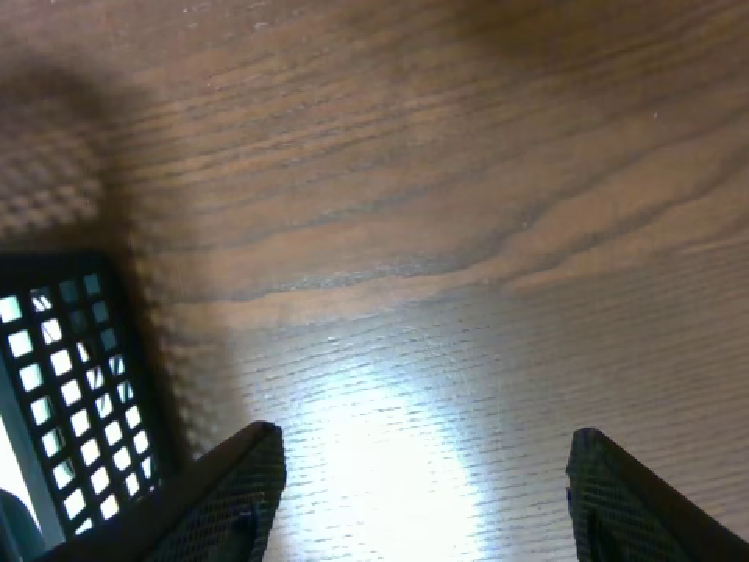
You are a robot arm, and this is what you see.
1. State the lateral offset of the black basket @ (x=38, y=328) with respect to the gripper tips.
13.6 centimeters to the left
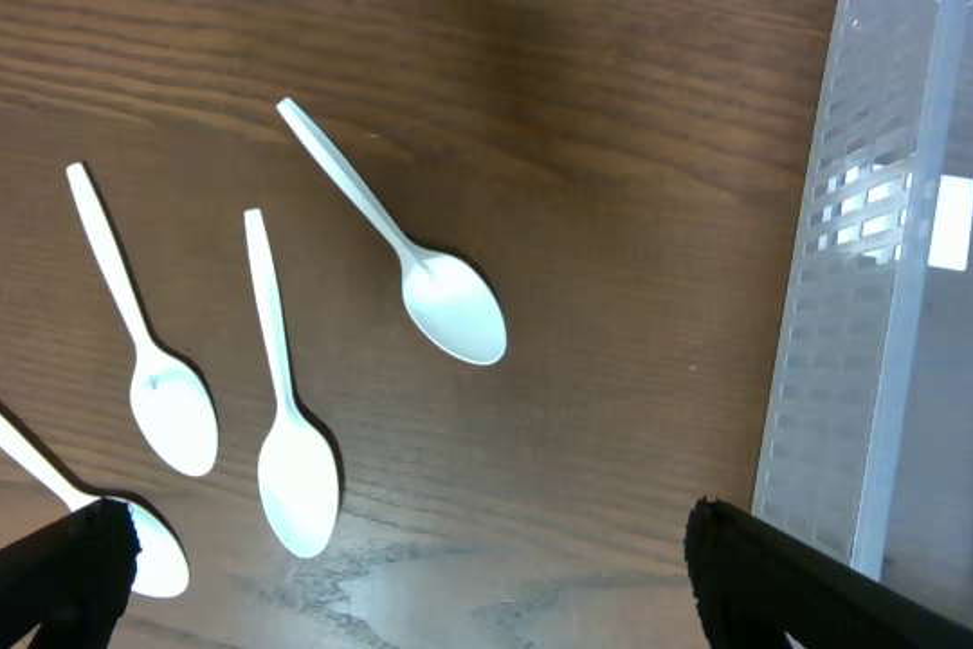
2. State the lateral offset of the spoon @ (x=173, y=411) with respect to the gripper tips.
11.2 centimeters to the left
